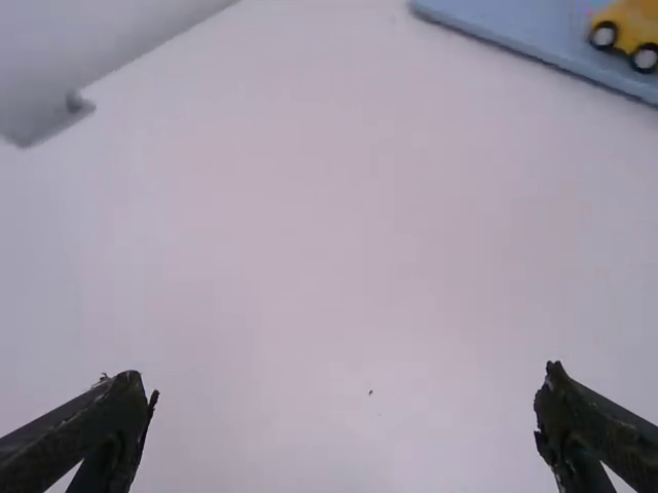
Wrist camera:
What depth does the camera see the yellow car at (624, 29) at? 40.7 cm.
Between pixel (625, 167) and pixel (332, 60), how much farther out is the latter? 5.6 cm.
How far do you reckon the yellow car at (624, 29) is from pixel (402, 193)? 32.5 cm.
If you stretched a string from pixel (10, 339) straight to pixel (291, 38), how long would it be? 35.0 cm.
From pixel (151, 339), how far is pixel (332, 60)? 30.4 cm.
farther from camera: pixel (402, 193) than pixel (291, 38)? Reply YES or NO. NO.
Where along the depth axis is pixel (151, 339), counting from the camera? 22.7 cm.
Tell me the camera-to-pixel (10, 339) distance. 22.1 cm.
